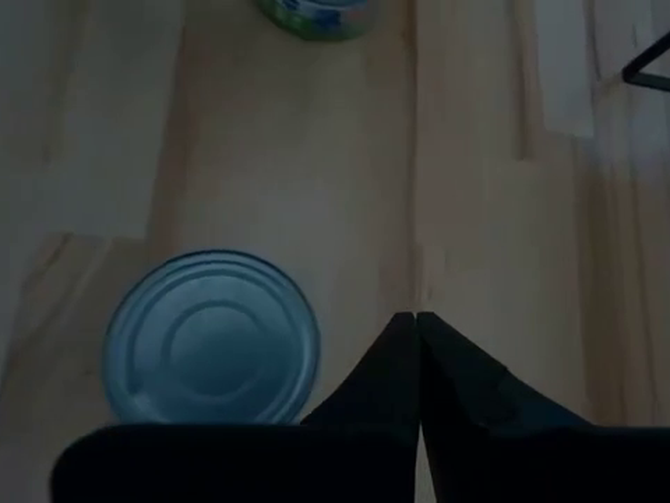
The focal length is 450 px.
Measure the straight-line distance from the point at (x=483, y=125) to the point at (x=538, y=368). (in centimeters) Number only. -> 15.4
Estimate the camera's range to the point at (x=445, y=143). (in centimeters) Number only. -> 27.6
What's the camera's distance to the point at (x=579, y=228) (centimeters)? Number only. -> 28.3
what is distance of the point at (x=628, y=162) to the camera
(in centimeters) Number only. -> 30.5
